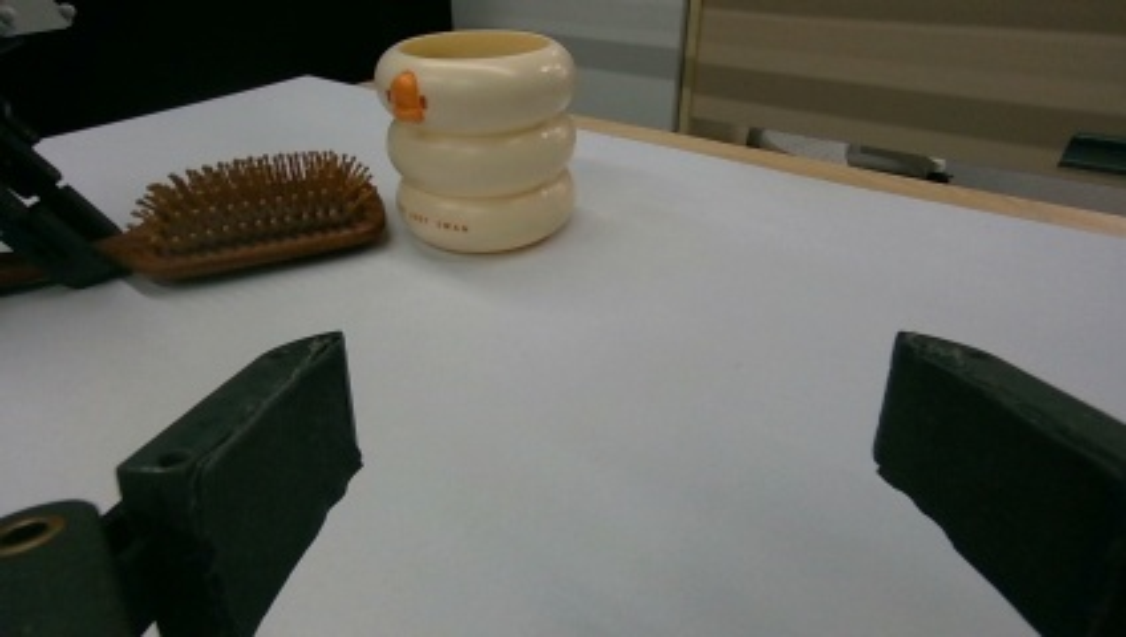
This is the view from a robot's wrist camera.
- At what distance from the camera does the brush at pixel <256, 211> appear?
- about 308 millimeters
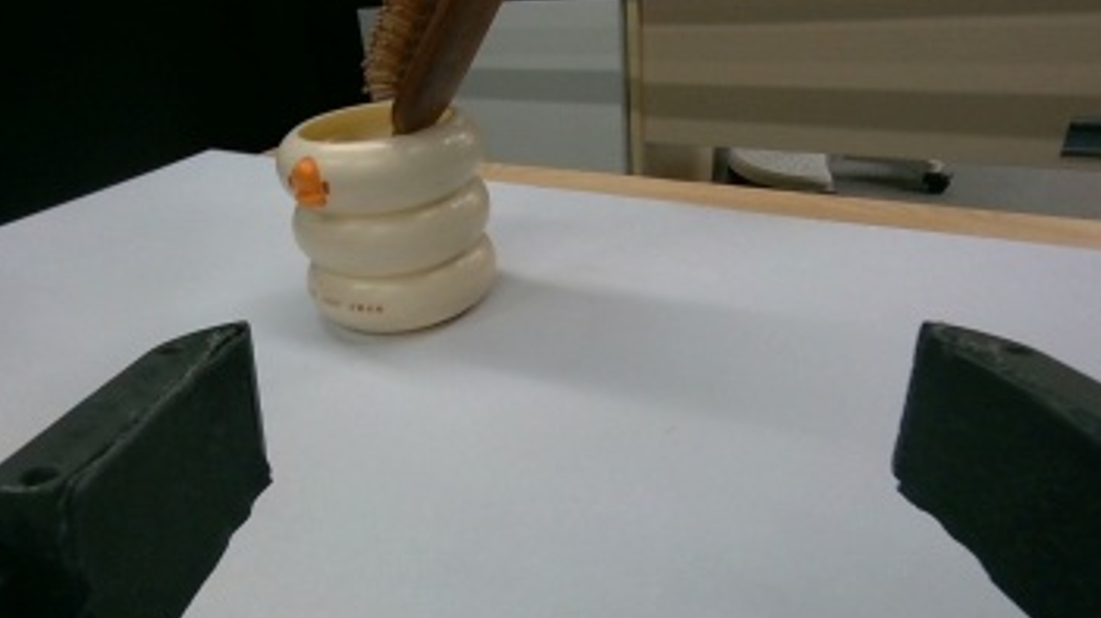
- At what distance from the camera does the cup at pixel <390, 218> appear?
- about 322 millimeters
